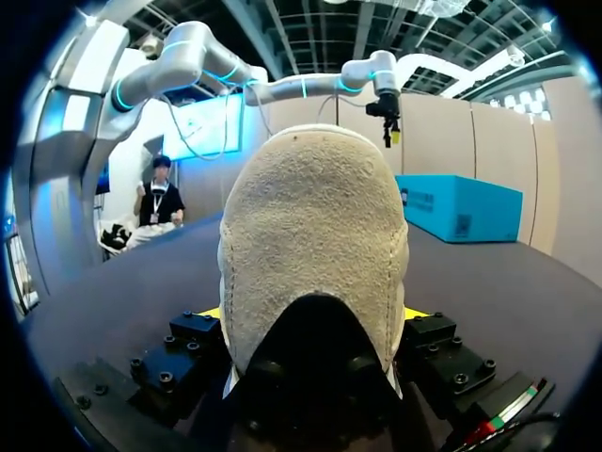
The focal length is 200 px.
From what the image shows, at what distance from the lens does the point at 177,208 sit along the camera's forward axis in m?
1.617

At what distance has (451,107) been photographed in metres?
1.343

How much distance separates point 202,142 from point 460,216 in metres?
2.219

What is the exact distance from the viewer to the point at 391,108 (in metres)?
0.515

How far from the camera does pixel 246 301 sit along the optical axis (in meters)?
0.059

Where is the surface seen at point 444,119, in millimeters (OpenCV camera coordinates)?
(1302, -1124, 1423)

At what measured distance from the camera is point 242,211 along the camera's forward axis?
63 millimetres

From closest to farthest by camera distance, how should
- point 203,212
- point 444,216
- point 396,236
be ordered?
point 396,236
point 444,216
point 203,212

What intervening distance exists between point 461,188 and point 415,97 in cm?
187.4

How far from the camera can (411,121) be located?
1581mm

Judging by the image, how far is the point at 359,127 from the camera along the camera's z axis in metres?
1.530

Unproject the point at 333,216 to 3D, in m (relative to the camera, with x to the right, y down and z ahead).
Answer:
(0.006, -0.005, 0.059)

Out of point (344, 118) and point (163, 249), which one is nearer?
point (163, 249)

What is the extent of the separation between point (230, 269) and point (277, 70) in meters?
5.028

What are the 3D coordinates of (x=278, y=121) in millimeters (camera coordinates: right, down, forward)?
(-349, -1100, 1731)

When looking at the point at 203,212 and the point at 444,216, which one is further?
the point at 203,212

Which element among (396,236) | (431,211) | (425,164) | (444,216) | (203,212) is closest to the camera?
(396,236)

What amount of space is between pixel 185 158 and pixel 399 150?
2.269 m

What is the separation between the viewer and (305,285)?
0.057 metres

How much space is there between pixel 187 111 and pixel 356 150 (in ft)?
8.163

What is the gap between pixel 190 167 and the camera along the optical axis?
6.174ft

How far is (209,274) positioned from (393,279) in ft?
0.731

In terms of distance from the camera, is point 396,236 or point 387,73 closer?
point 396,236
